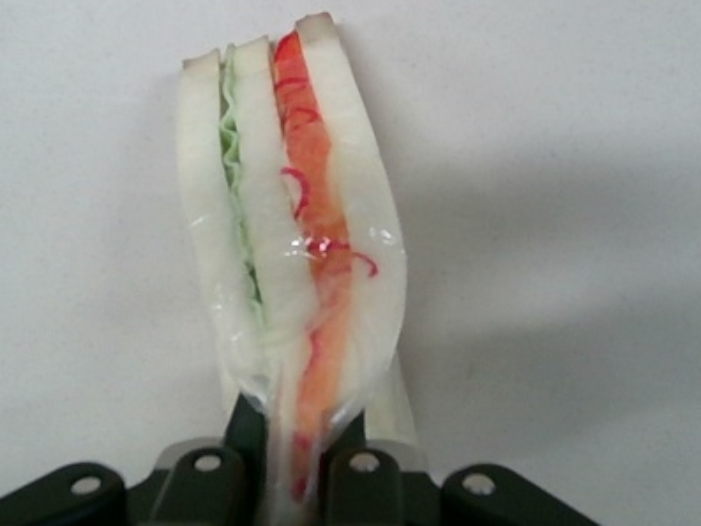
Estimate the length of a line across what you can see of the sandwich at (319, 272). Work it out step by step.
Physical span: about 4.4 cm
Endpoints: (203, 299), (405, 253)
Span in pixels = sqrt((405 - 203)^2 + (299 - 253)^2) = 207 px
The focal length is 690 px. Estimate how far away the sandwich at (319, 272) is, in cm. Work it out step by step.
Distance = focal length * physical span / span in pixels = 690 * 4.4 / 207 = 14.7 cm
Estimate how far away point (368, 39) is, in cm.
21.2
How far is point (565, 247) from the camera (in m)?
0.222
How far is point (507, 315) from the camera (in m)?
0.226
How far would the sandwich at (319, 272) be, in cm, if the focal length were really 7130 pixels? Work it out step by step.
Distance = focal length * physical span / span in pixels = 7130 * 4.4 / 207 = 151.6 cm
